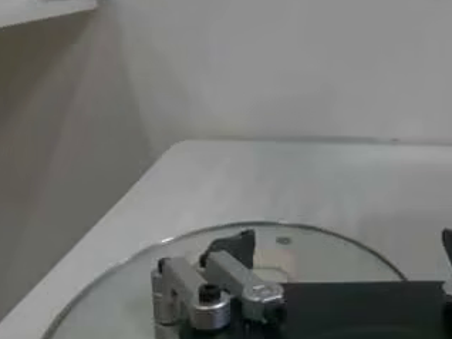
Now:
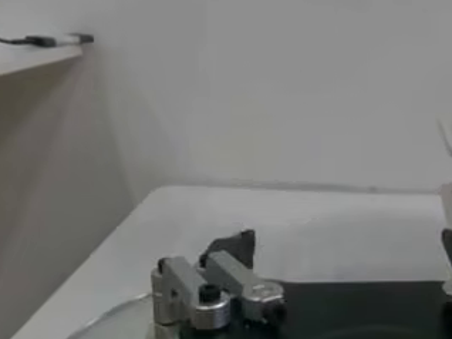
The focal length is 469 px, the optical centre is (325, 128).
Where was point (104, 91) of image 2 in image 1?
[122, 45]
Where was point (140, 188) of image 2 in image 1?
[159, 143]
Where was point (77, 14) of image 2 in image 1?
out of view
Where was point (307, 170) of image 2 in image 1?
[327, 122]
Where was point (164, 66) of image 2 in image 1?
[181, 17]
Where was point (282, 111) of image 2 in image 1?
[301, 63]
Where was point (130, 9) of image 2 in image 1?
out of view
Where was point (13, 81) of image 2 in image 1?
[31, 36]
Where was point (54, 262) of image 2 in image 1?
[78, 217]
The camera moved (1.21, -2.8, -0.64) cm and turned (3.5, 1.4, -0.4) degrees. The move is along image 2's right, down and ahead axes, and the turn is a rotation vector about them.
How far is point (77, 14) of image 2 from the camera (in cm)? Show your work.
In image 1: out of view, so can't triangulate
Depth by eye ~ 66.2 cm
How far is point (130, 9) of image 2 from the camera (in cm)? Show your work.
In image 1: out of view, so can't triangulate
Depth by eye ~ 65.3 cm
